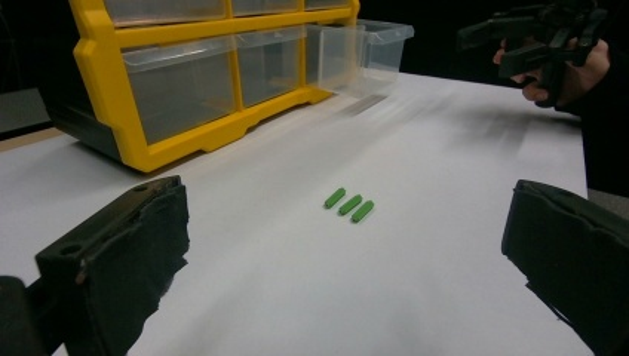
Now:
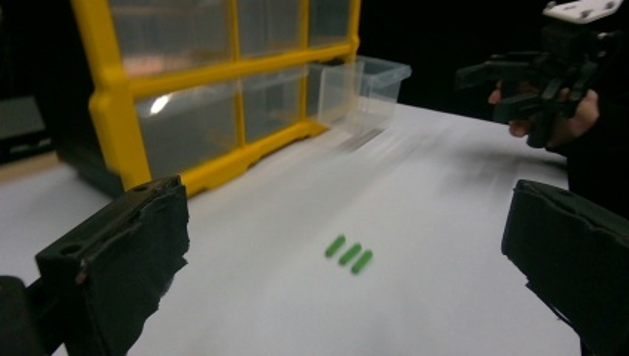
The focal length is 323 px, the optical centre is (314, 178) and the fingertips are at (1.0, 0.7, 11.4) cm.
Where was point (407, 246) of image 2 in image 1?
[410, 198]
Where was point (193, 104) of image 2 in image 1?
[186, 59]
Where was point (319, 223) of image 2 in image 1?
[319, 179]
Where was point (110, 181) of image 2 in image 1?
[104, 141]
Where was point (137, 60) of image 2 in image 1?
[122, 7]
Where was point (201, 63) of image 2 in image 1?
[191, 17]
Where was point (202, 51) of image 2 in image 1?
[193, 7]
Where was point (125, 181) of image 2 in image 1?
[116, 134]
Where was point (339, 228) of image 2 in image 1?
[339, 182]
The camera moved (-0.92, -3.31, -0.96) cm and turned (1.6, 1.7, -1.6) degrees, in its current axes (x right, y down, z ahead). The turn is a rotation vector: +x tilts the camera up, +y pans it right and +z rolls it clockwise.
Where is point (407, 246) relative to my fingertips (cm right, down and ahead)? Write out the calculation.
Same point in image 1: (410, 198)
Lens distortion: small
With the camera's turn undone = (410, 198) rotated by (-1.6, -1.7, 1.6) degrees = (399, 209)
Parallax in y = 209 - 246 = -37 px
Pixels from centre = 209 - 178 = 31 px
Depth = (focal length * move down - pixels from centre * move ahead) / parallax = (323 * (-3.31) - 31 * (-0.96)) / (-37) = (-1069.13 - (-29.76)) / (-37) = -1039.37 / (-37) = 28.1 cm
Right of the camera = (x - centre x) * depth / focal length = (407 - 314) * 28.1 / 323 = 8.1 cm
Down from the camera = (y - centre y) * depth / focal length = (246 - 178) * 28.1 / 323 = 5.9 cm
From the fingertips = (right, down, depth) - fingertips = (8.1, 5.9, 28.1) - (1.0, 0.7, 11.4) = (7.1, 5.2, 16.7) cm
Between the fingers? no
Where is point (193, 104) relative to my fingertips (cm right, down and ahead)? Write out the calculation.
Same point in image 1: (186, 59)
Lens distortion: small
With the camera's turn undone = (186, 59) rotated by (-1.6, -1.7, 1.6) degrees = (179, 64)
Parallax in y = 64 - 104 = -40 px
Pixels from centre = 64 - 178 = -114 px
Depth = (focal length * move down - pixels from centre * move ahead) / parallax = (323 * (-3.31) - (-114) * (-0.96)) / (-40) = (-1069.13 - 109.44) / (-40) = -1178.57 / (-40) = 29.5 cm
Right of the camera = (x - centre x) * depth / focal length = (193 - 314) * 29.5 / 323 = -11.1 cm
Down from the camera = (y - centre y) * depth / focal length = (104 - 178) * 29.5 / 323 = -6.8 cm
From the fingertips = (right, down, depth) - fingertips = (-11.1, -6.8, 29.5) - (1.0, 0.7, 11.4) = (-12.1, -7.5, 18.1) cm
Between the fingers? no
